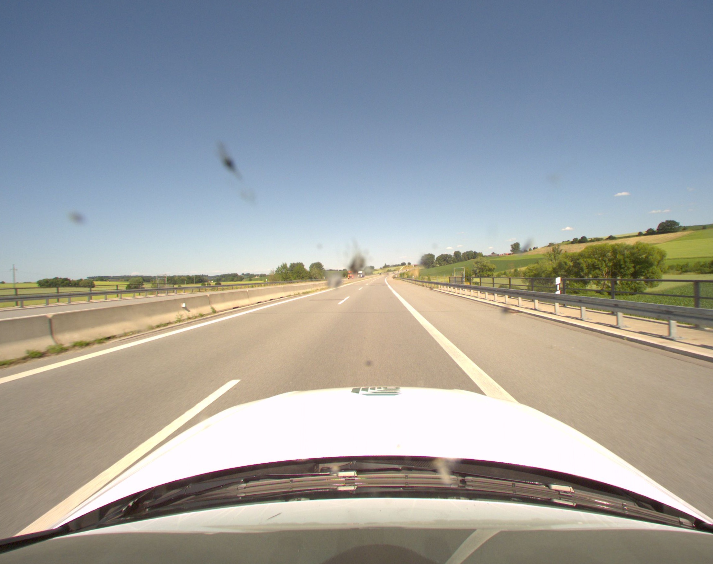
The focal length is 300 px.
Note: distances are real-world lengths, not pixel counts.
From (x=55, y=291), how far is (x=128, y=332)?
20.0m

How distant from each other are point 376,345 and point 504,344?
273cm

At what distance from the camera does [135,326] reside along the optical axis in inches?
350

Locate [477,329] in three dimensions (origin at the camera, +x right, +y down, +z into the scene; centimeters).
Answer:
(335, 128, 812)

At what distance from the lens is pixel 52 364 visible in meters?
5.88

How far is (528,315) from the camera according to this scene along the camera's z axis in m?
10.5

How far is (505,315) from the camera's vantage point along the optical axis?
10.5 m

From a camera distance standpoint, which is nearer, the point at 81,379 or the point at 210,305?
the point at 81,379

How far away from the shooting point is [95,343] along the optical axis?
24.6 ft

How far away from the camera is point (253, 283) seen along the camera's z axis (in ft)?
168

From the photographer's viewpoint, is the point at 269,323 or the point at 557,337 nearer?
the point at 557,337

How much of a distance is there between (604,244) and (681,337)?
8716 cm

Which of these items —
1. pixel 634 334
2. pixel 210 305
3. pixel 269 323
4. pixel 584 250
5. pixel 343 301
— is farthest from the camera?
pixel 584 250

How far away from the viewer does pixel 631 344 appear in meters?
6.01

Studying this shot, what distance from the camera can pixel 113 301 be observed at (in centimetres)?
2452

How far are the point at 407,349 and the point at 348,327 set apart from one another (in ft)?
10.6

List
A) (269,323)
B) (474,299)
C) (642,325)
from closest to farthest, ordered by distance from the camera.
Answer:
(642,325) → (269,323) → (474,299)

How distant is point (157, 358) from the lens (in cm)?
601

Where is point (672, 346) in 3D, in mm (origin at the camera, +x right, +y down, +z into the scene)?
(5986, 1202, 5390)

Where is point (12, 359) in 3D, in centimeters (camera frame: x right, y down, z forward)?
(-632, 141, 592)

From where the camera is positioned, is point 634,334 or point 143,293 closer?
point 634,334

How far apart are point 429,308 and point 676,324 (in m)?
8.22

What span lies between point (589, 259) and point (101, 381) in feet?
313
